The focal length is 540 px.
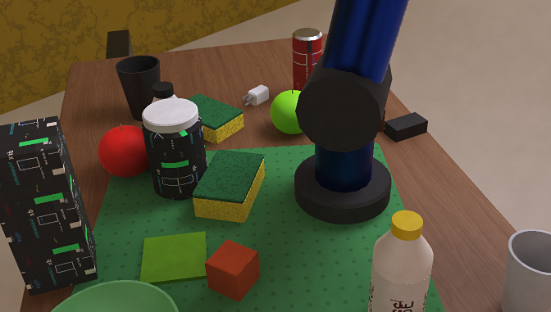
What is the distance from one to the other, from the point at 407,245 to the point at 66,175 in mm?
362

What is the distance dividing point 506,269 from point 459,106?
86.12 inches

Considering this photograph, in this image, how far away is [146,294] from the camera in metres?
0.602

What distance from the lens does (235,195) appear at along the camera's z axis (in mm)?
721

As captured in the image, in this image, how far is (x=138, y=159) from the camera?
795mm

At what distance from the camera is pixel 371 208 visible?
2.347 feet

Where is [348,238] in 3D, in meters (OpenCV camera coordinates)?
(0.096, 0.108, 0.703)

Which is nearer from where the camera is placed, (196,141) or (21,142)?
(21,142)

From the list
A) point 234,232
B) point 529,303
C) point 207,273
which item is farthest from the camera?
point 234,232

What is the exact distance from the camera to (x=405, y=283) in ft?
1.729

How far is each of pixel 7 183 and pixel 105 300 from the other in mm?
164

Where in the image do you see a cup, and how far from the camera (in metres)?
(530, 284), 0.537 metres

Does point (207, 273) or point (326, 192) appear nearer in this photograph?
point (207, 273)

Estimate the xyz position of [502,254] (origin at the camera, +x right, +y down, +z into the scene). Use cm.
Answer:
(28.6, 12.4, 67.0)

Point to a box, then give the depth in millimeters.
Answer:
(38,203), 581 millimeters

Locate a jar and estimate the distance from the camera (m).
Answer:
(174,146), 0.723 m

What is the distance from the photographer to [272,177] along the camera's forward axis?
2.686 ft

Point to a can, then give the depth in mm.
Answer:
[305,54], 938 mm

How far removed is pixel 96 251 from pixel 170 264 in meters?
0.107

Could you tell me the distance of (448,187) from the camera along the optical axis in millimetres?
783

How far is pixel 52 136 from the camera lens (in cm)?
57.0
